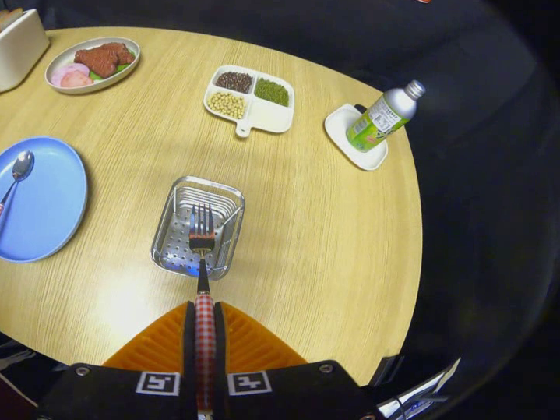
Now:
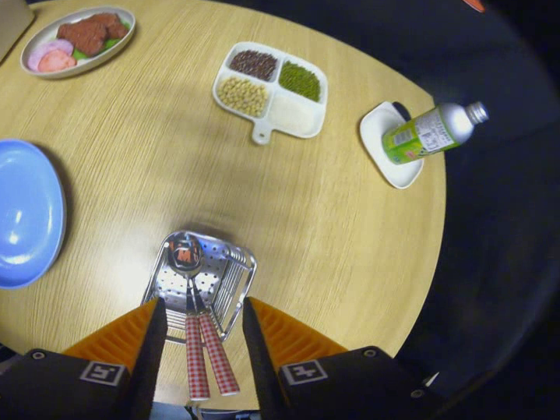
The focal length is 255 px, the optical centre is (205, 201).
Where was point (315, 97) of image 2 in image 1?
[285, 103]
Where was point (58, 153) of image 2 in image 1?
[80, 149]
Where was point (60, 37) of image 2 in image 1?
[77, 60]
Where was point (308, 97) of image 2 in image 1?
[278, 103]
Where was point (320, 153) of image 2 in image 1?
[293, 145]
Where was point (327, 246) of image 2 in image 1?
[308, 218]
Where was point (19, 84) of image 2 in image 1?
[42, 98]
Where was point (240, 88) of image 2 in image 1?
[224, 99]
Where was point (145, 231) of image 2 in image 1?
[152, 208]
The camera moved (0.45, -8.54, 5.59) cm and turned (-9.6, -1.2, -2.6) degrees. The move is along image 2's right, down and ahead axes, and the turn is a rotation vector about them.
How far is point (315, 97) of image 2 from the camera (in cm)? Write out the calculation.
In image 1: (285, 103)
Lens distortion: too large to triangulate
Depth ≈ 29.6 cm
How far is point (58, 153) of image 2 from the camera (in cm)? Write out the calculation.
In image 1: (80, 149)
Lens distortion: too large to triangulate
Depth ≈ 27.5 cm
